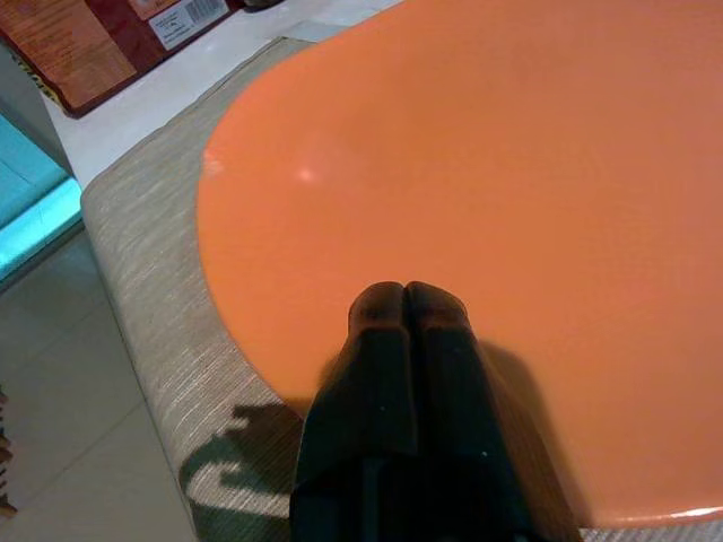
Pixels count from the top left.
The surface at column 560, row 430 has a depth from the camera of 0.092 metres.
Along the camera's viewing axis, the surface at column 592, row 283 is 0.112 metres out.
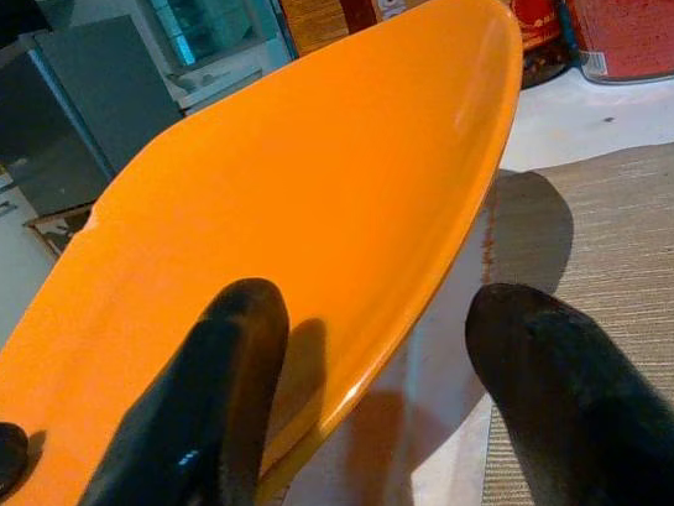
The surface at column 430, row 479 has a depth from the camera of 0.106 metres.
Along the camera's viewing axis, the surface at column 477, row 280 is 0.163 metres out.
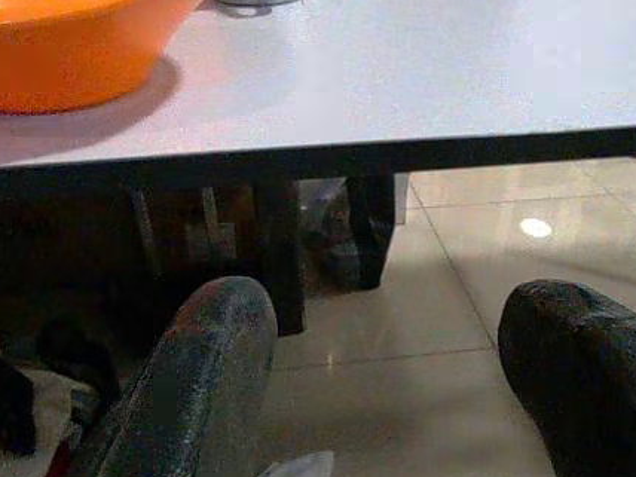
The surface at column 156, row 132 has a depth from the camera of 0.291 metres.
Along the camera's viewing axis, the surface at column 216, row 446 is 0.065 metres out.
